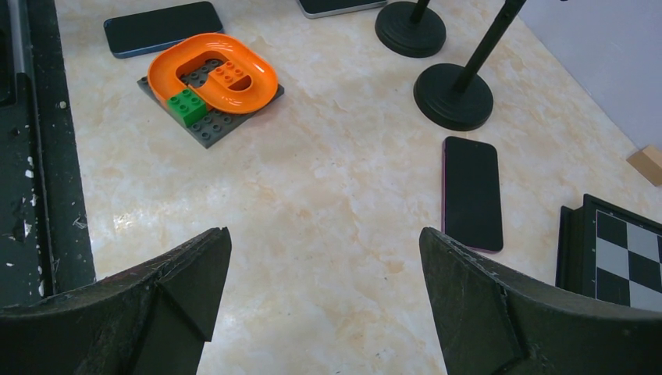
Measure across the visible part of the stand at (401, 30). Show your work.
Actual span ≈ 10.9 cm
Endpoints: (376, 32), (444, 27)
Span in pixels = √((444 - 376)² + (32 - 27)²) = 68 px
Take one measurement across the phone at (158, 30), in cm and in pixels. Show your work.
Actual span ≈ 14.6 cm
Endpoints: (108, 40), (219, 18)
Span in pixels = √((219 - 108)² + (40 - 18)²) = 113 px
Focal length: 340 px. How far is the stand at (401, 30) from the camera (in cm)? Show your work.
Depth = focal length × actual span / span in pixels = 340 × 10.9 / 68 = 54.5 cm
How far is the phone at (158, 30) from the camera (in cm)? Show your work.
Depth = focal length × actual span / span in pixels = 340 × 14.6 / 113 = 43.9 cm
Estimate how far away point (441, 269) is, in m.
0.12
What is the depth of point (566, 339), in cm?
5.6
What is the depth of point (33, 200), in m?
0.34
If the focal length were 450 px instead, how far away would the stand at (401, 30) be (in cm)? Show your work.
Depth = focal length × actual span / span in pixels = 450 × 10.9 / 68 = 72.1 cm
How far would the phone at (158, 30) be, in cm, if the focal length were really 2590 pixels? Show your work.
Depth = focal length × actual span / span in pixels = 2590 × 14.6 / 113 = 334.6 cm
